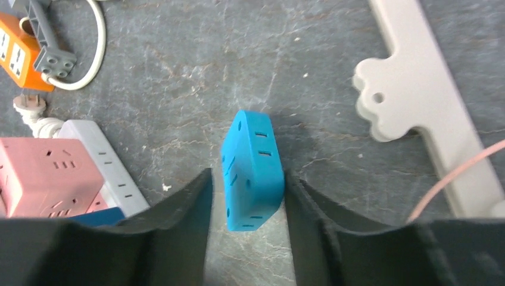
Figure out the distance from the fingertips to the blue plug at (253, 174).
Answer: Around 1.9cm, I'd say.
